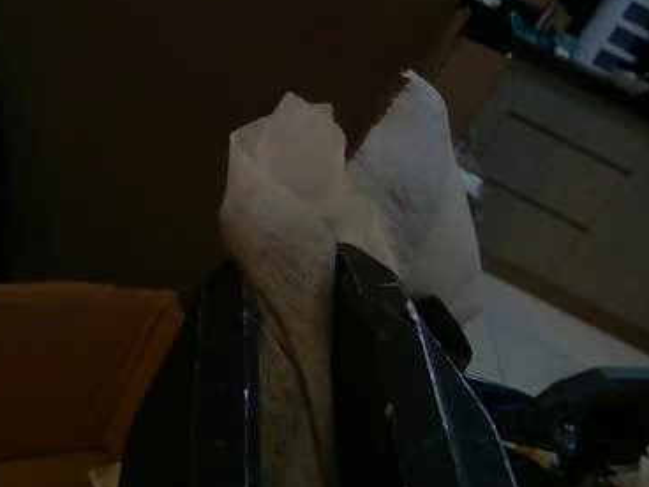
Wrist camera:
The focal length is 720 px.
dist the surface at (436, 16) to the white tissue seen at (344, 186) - 567 mm
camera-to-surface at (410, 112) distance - 139 mm
